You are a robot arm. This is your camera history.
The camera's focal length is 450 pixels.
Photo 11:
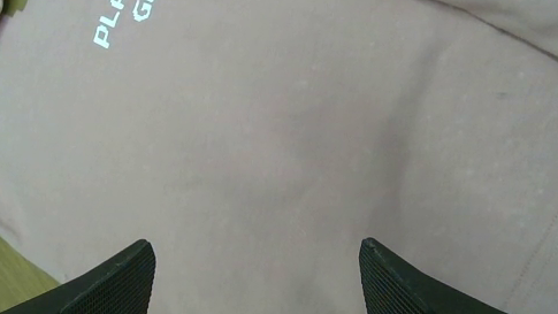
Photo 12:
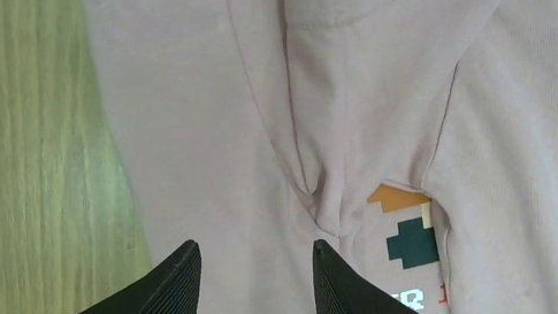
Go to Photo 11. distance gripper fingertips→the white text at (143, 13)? 20.3 centimeters
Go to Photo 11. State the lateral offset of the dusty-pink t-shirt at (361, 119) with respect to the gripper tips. 5.4 centimeters to the right
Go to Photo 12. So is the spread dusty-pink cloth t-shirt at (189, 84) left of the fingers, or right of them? left
